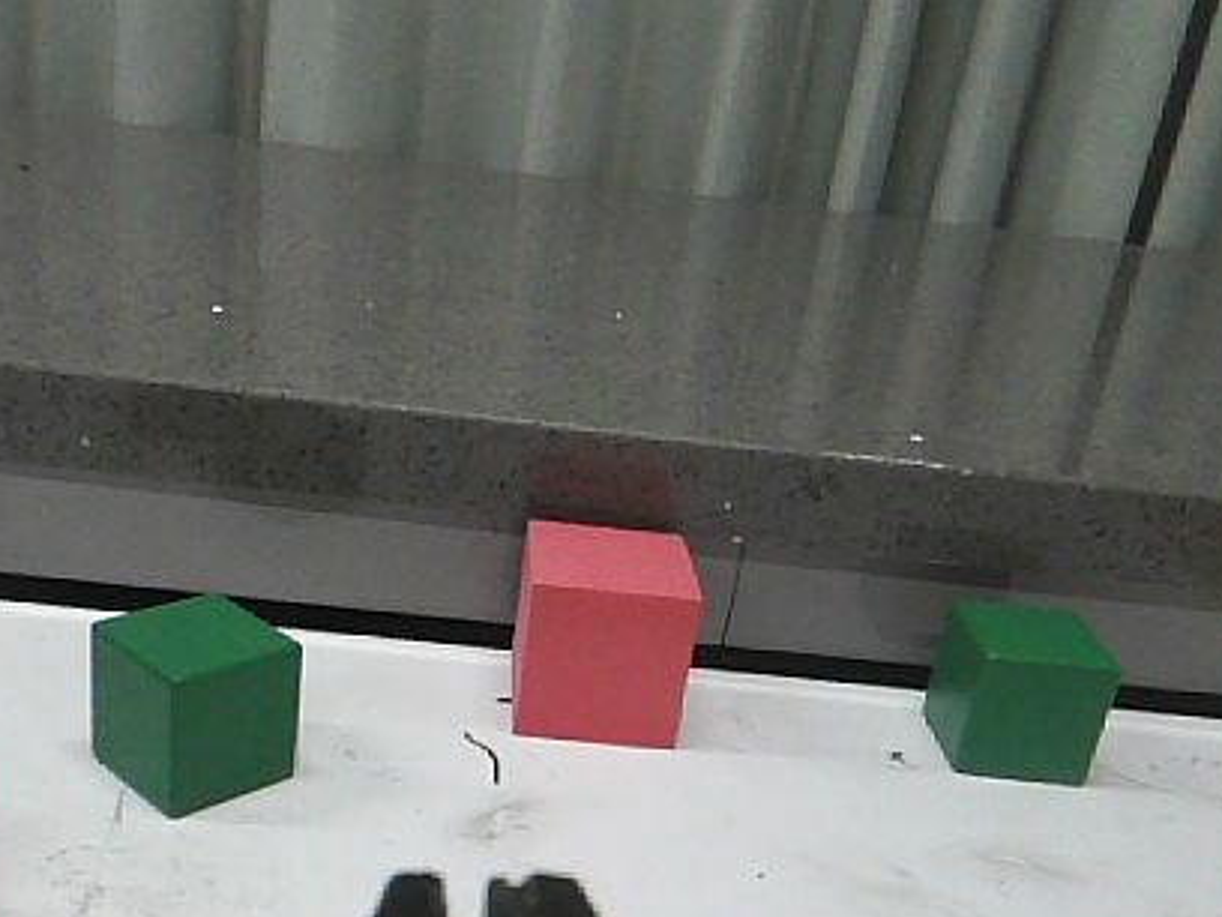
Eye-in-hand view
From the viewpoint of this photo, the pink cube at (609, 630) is 20 inches away.
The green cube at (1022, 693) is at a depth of 21 inches.
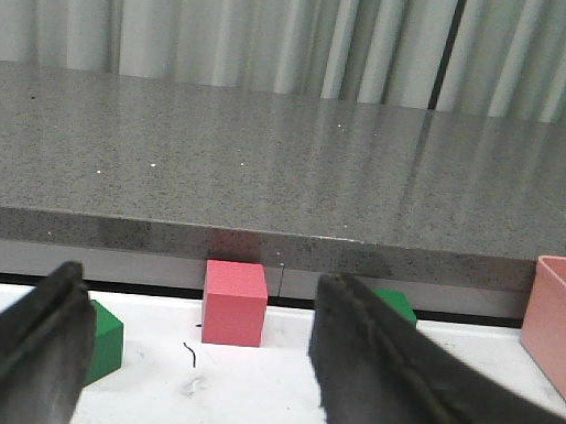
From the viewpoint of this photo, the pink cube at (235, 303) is 21 inches away.
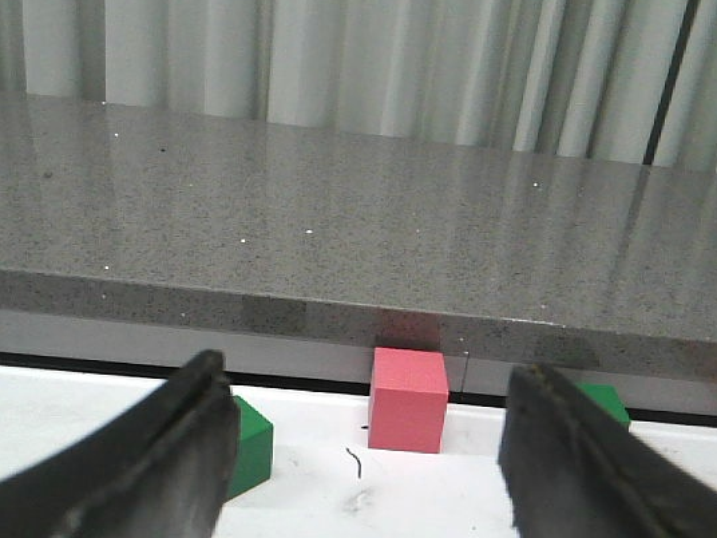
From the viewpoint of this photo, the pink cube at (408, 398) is 20 inches away.
